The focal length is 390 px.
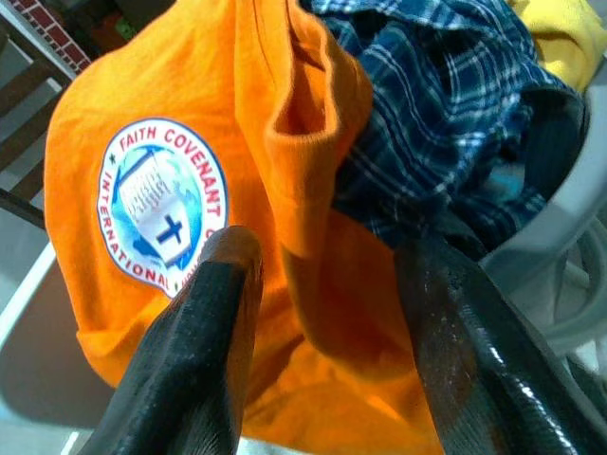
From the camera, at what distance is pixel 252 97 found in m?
0.15

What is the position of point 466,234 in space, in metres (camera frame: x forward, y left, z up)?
(0.169, -0.070, -0.003)

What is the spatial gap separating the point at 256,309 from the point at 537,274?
134 mm

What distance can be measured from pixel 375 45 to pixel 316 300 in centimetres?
11.0

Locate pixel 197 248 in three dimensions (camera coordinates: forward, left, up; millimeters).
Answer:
(177, 50, -10)

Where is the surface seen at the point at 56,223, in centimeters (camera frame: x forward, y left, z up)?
(23.1, 15.1, 0.3)

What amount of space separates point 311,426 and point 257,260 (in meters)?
0.13

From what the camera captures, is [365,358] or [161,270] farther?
[161,270]

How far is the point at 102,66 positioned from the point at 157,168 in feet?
0.30

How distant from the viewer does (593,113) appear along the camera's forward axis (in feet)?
0.66

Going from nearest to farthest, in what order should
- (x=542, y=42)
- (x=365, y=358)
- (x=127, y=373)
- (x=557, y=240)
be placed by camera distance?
1. (x=127, y=373)
2. (x=365, y=358)
3. (x=557, y=240)
4. (x=542, y=42)

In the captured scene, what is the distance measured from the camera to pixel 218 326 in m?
0.06

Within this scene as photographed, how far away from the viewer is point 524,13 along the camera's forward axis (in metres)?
0.22

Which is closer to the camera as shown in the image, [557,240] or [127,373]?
[127,373]

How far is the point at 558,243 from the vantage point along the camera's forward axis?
16.4 cm

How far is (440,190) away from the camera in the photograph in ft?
0.52

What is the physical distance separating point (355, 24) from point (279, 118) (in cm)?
9.5

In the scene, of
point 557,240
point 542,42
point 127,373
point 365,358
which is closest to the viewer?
point 127,373

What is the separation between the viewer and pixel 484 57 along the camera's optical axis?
182 mm

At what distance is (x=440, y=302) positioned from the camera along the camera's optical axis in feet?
0.24

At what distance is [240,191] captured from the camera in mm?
162

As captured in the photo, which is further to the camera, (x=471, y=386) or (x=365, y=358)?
(x=365, y=358)

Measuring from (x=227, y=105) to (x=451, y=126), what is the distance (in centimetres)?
10.3
